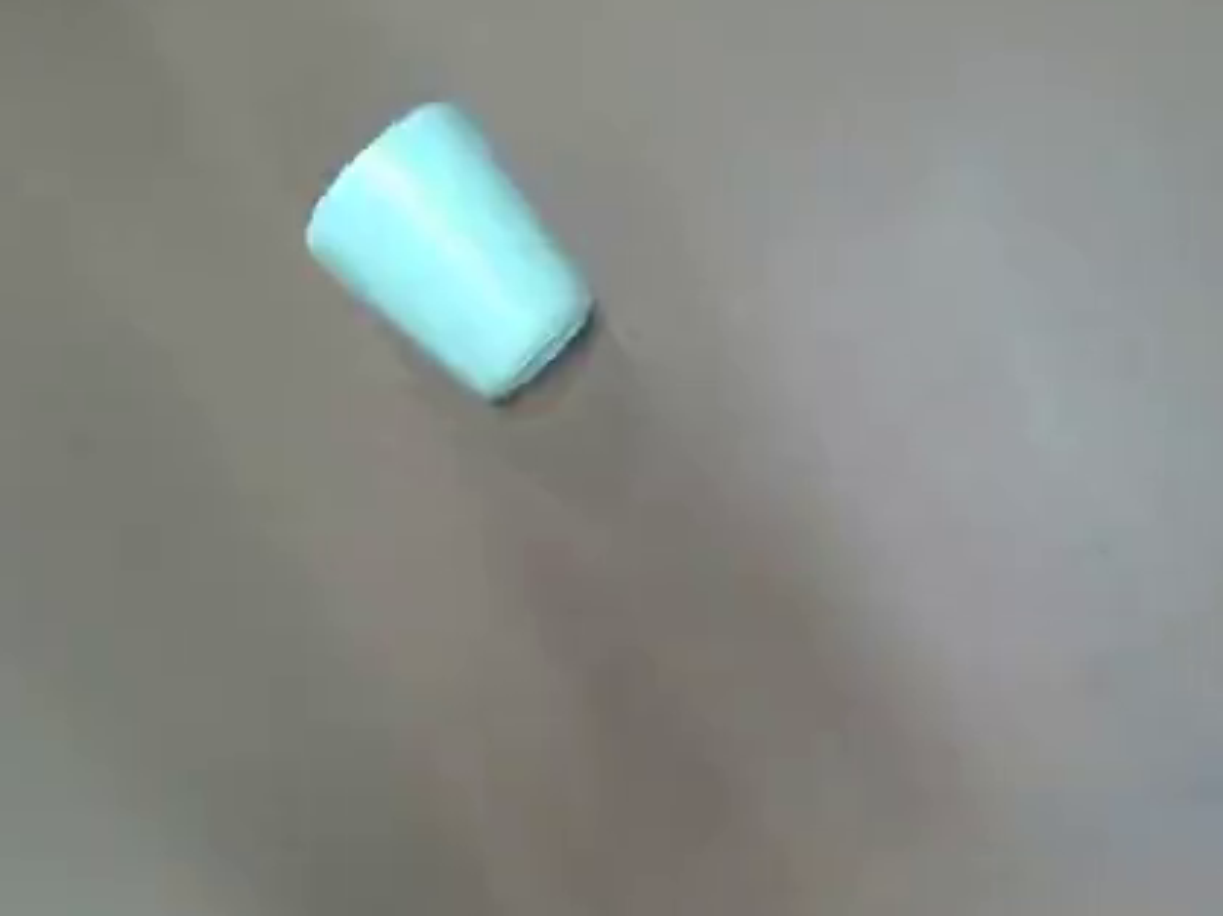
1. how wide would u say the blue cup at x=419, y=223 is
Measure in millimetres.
approximately 64 millimetres
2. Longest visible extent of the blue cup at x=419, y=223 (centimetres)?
approximately 9.1 centimetres
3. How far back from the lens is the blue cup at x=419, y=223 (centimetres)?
approximately 38.2 centimetres
